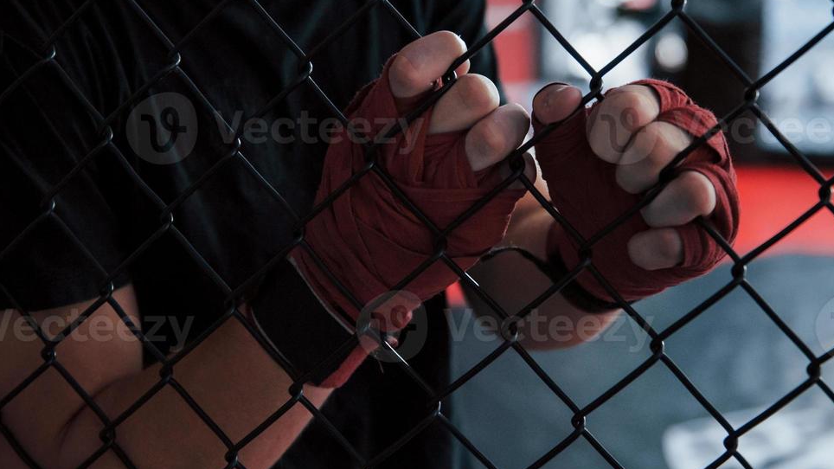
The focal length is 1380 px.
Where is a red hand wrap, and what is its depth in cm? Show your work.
Location: (391, 224)
Endpoints: (330, 382), (426, 118)
Size in pixels = sqrt((426 - 330)**2 + (382 - 118)**2) = 281 px
True size ~ 16.0 cm
Depth = focal length * true size / size in pixels = 1380 * 16.0 / 281 = 78.6 cm
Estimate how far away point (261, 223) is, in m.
1.01
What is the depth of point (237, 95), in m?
1.01
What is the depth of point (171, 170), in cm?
95.8
